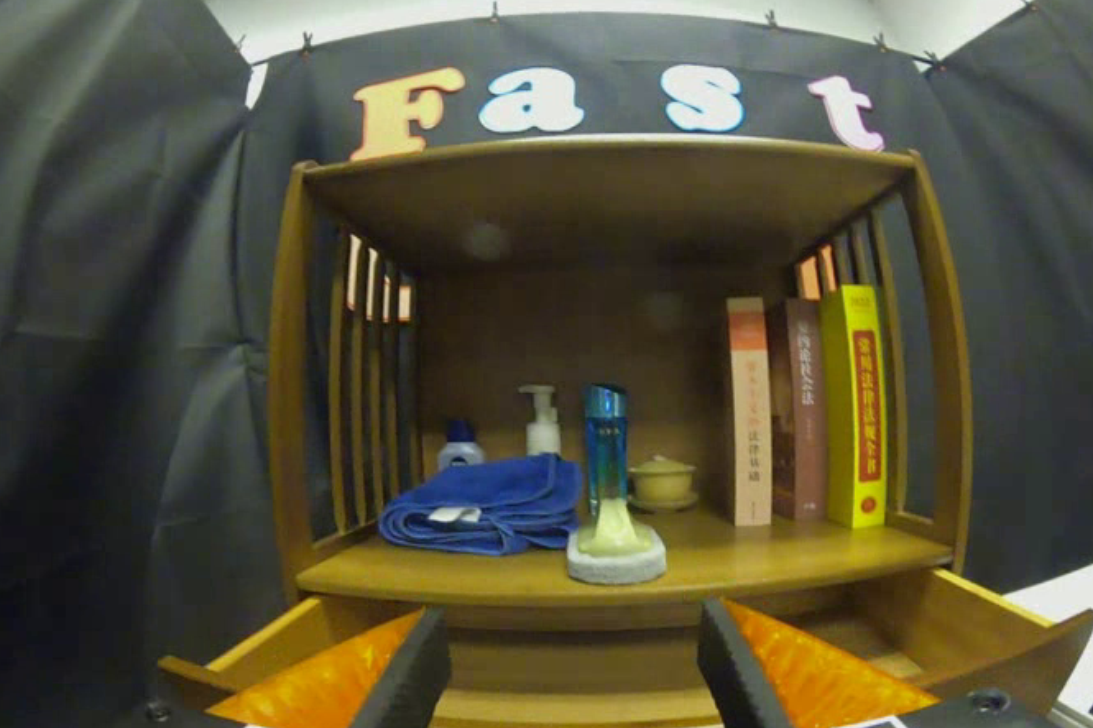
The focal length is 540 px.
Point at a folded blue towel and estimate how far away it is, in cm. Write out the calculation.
Location: (484, 503)
Opposite edges: (378, 520), (577, 498)
Size in pixels = sqrt((577 - 378)^2 + (520 - 498)^2) = 200 px
Physical size: about 20.6 cm
Distance = focal length * physical size / size in pixels = 540 * 20.6 / 200 = 55.6 cm
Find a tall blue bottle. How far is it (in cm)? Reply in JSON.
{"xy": [605, 447], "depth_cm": 70.2}
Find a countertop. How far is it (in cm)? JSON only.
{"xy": [783, 554], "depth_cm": 43.7}
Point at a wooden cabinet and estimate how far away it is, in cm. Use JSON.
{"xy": [620, 202], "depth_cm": 54.0}
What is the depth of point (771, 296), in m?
0.766
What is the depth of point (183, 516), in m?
0.878
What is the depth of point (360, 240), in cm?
57.0
